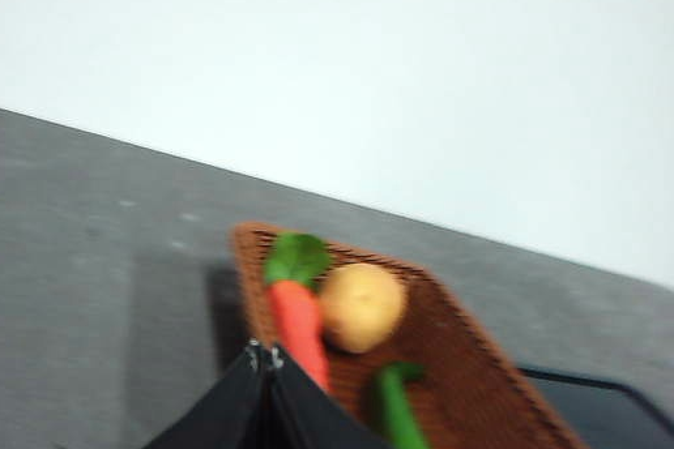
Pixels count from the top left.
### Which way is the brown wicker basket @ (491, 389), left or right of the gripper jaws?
Right.

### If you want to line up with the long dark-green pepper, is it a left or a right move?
Right.

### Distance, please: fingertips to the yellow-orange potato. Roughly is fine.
302 mm.

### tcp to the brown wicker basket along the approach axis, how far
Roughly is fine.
236 mm.

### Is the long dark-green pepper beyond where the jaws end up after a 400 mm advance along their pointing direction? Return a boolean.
False

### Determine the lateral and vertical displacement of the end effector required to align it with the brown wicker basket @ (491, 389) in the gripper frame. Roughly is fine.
151 mm to the right, 162 mm down.

